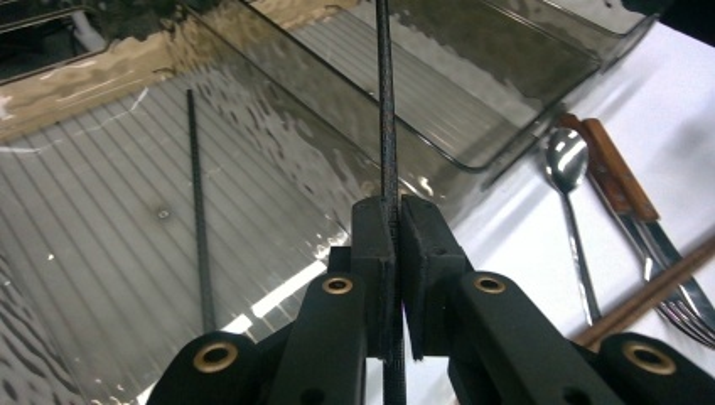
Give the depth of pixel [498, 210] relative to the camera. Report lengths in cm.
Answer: 25 cm
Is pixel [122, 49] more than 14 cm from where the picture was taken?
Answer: Yes
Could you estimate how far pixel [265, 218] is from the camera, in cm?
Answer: 23 cm
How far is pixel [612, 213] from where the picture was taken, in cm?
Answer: 26 cm
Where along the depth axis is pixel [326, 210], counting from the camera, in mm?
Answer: 229 mm
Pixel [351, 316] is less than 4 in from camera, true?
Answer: Yes
